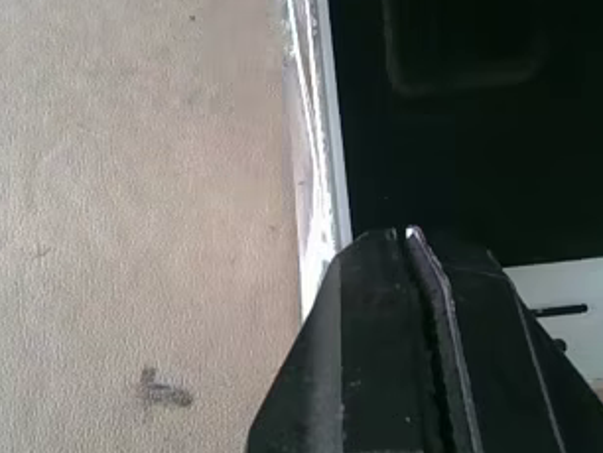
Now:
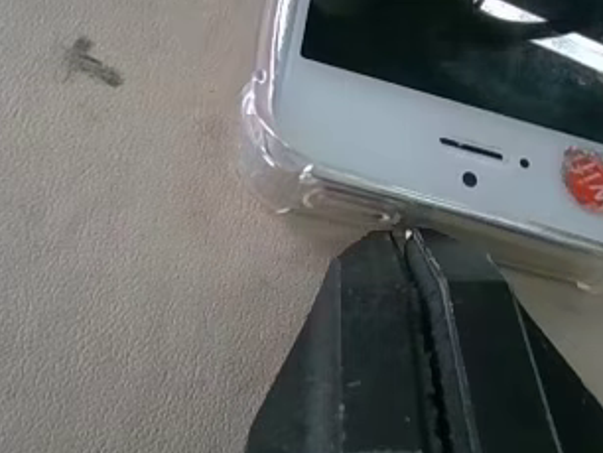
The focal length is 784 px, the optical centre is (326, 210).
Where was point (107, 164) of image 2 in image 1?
out of view
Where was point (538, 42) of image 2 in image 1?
moved
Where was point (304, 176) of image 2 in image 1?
hidden
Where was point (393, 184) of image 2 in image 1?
hidden
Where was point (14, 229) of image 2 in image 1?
out of view
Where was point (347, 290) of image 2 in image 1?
on the gripper
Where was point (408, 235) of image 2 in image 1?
on the gripper
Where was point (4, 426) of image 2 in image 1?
out of view
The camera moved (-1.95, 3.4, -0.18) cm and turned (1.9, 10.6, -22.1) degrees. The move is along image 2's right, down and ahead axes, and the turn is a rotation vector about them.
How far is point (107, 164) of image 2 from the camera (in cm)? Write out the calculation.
In image 1: out of view, so can't triangulate
Depth by eye ~ 9.8 cm
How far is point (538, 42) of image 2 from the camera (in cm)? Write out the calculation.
In image 1: it moved, so can't triangulate
Depth by eye ~ 11.5 cm
